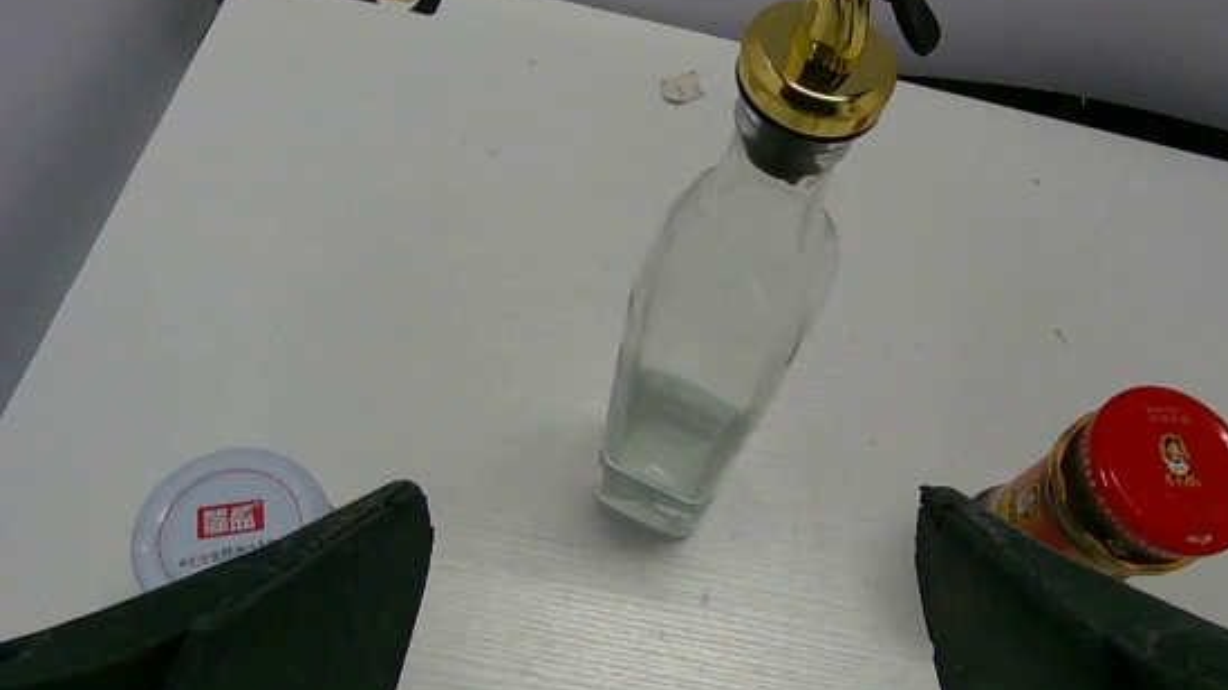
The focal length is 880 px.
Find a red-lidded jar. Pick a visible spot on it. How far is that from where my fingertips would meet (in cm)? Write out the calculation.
Where the fingertips would meet: at (668, 504), depth ≈ 14.9 cm
Red-lidded jar: at (1143, 491), depth ≈ 30.8 cm
Forward = object depth - fingertip depth = 30.8 - 14.9 = 15.9 cm
Right of the fingertips ≈ 16.1 cm
Down from the fingertips ≈ 1.4 cm
Straight-line distance = √(forward² + right² + down²) = √(15.9² + 16.1² + 1.4²) = 22.7 cm
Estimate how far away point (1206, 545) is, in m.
0.303
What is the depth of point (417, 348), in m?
0.431
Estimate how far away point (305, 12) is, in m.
0.507
